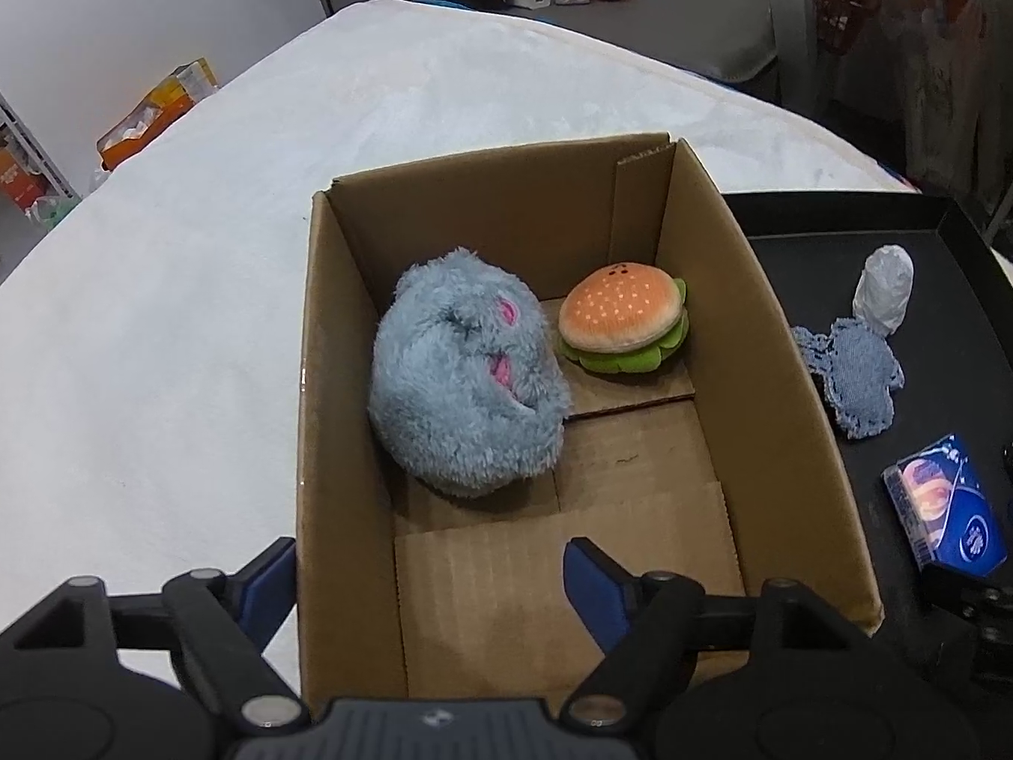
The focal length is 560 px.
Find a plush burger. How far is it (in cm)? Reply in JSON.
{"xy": [622, 319], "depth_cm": 21.7}
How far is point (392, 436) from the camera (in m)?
0.202
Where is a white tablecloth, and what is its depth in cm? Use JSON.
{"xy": [105, 363], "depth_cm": 35.3}
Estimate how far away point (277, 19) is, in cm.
124.3
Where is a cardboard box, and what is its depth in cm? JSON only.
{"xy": [322, 380], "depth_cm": 18.1}
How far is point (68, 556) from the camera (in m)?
0.282
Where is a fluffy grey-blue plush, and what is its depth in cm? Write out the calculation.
Position in the image: (464, 380)
Endpoints: (367, 412), (553, 342)
Span in pixels = √((553 - 367)² + (412 - 342)²) = 199 px
True span ≈ 7.3 cm
Depth = focal length · true span / span in pixels = 560 · 7.3 / 199 = 20.5 cm
